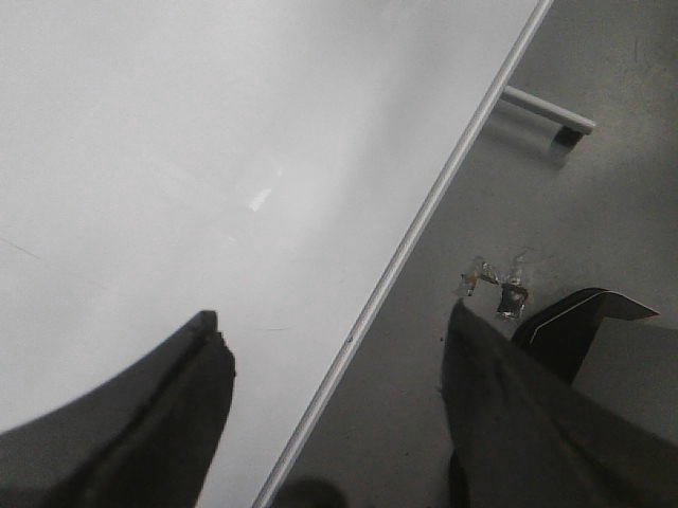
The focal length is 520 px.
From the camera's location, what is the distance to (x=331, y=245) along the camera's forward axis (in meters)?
0.387

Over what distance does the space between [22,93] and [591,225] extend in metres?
1.141

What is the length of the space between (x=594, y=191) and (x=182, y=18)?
43.29 inches

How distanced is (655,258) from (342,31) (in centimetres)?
102.9

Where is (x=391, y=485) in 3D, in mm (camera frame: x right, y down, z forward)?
(102, 505, 1037)

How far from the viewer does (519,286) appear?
1.118m

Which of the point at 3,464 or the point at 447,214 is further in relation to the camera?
the point at 447,214

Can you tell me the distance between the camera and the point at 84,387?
28.3cm

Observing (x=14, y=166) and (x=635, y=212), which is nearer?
(x=14, y=166)

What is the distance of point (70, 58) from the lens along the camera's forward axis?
242mm

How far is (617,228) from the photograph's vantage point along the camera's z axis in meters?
1.134

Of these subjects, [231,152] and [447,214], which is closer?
[231,152]

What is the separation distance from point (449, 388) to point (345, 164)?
27.4 centimetres

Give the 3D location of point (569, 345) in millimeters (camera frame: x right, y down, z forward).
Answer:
(408, 205, 931)

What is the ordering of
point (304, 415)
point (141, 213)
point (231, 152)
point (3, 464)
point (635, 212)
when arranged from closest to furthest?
point (3, 464), point (141, 213), point (231, 152), point (304, 415), point (635, 212)

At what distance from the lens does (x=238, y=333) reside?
13.72 inches

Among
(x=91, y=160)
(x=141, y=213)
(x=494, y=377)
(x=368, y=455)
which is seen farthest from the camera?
(x=368, y=455)

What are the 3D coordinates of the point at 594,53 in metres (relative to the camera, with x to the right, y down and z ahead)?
(0.610, -0.424, 1.254)

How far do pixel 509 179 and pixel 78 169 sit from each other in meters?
1.070

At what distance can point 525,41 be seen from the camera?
48.7 centimetres

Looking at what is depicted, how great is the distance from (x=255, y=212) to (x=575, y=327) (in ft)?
2.603

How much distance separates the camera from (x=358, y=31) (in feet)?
1.164

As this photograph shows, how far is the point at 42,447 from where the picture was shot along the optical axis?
6.6 centimetres
